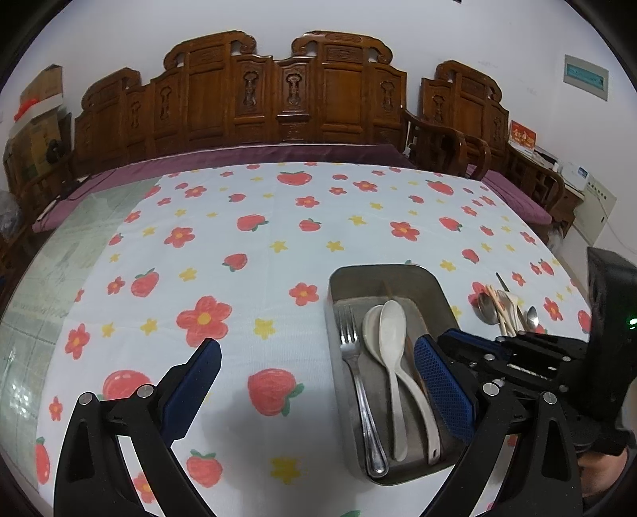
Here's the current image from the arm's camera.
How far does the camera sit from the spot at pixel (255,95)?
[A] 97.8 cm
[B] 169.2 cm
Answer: A
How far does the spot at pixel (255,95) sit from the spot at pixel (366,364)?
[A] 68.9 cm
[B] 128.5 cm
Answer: B
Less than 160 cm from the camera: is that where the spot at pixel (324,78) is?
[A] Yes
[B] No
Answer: A
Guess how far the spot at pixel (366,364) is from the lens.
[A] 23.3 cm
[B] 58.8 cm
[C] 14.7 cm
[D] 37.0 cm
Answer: A
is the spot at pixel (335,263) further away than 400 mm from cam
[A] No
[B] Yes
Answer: A
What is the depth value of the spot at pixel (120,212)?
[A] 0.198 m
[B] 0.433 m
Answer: B
